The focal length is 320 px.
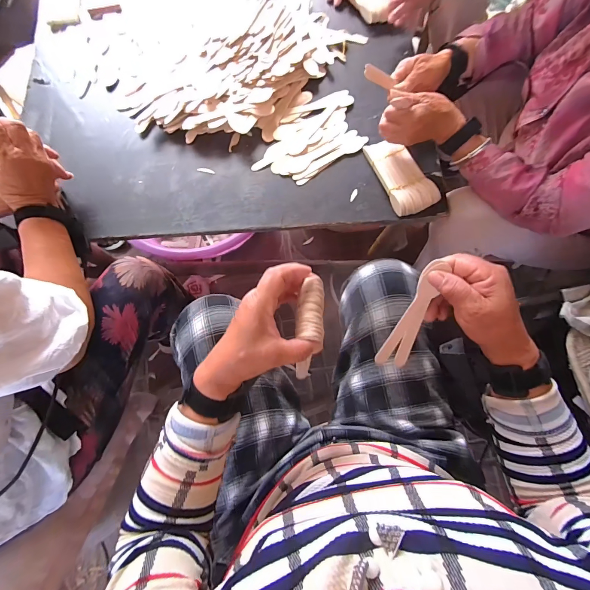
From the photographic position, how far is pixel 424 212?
56.6 cm

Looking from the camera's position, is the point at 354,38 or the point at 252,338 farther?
the point at 354,38

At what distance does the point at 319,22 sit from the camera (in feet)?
2.234

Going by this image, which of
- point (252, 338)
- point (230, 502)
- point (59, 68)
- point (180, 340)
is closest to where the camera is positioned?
point (252, 338)

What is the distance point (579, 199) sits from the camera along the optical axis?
47.0 cm

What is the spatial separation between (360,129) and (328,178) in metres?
0.128

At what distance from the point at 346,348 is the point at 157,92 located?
0.619 metres

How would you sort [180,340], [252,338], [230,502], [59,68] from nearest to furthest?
[252,338]
[230,502]
[180,340]
[59,68]

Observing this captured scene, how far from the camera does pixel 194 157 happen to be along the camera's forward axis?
61.1 cm

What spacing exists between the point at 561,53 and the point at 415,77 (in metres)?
0.245

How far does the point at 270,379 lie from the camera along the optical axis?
19.97 inches

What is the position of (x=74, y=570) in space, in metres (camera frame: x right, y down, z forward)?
(-0.360, 0.450, 0.517)

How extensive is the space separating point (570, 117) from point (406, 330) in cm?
45.8

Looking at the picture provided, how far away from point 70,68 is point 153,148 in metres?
0.289

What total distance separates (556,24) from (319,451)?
0.813 meters

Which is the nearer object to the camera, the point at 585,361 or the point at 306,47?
the point at 585,361

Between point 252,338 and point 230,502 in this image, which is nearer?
point 252,338

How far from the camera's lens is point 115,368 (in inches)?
20.20

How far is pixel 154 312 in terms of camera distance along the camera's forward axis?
579 millimetres

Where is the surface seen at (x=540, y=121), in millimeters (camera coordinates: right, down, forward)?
(445, -314, 572)

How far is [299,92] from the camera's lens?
631 millimetres

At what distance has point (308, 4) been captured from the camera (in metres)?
0.686

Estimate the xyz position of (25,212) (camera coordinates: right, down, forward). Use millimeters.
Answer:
(-392, -120, 460)
